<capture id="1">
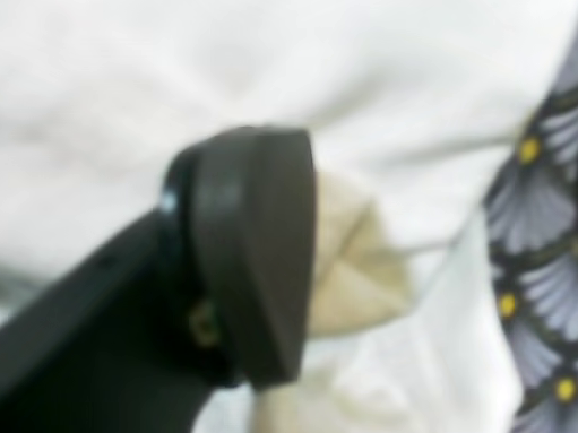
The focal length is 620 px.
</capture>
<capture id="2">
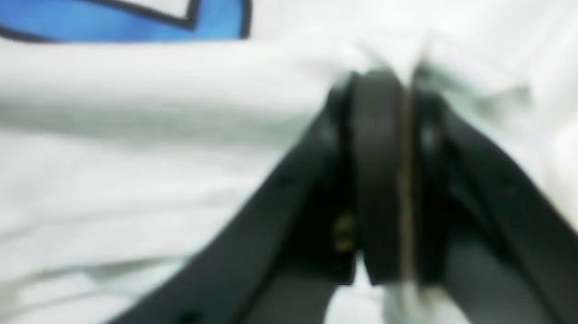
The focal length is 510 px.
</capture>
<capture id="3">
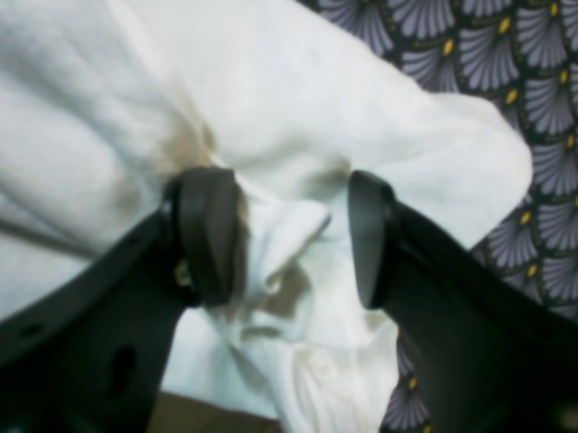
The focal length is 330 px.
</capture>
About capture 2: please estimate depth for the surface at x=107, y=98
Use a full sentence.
The camera is separated from the surface at x=107, y=98 by 0.145m.

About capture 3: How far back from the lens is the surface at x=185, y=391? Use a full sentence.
The camera is separated from the surface at x=185, y=391 by 0.122m.

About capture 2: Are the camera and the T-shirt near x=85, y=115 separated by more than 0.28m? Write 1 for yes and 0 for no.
0

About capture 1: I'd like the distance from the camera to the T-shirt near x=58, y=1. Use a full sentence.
The distance between the camera and the T-shirt near x=58, y=1 comes out to 0.135m.

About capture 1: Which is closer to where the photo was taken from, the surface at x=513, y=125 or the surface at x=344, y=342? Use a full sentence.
The nearer to the camera, of the surface at x=513, y=125 and the surface at x=344, y=342, is the surface at x=513, y=125.

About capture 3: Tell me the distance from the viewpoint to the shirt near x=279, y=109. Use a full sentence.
The z-distance from the camera to the shirt near x=279, y=109 is 0.114m.

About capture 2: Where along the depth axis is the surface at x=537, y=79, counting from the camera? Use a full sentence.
The depth of the surface at x=537, y=79 is 0.152m.

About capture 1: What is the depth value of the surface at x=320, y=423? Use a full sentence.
Along the camera's viewing axis, the surface at x=320, y=423 is 0.134m out.

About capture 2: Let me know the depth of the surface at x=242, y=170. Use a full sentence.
The surface at x=242, y=170 lies at roughly 0.147m from the camera.

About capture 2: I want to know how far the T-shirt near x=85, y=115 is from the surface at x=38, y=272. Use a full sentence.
The straight-line distance between the T-shirt near x=85, y=115 and the surface at x=38, y=272 is 0.043m.

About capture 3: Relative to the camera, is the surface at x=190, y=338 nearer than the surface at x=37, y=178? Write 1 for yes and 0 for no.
0

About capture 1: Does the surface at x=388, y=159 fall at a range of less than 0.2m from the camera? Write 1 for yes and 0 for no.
1

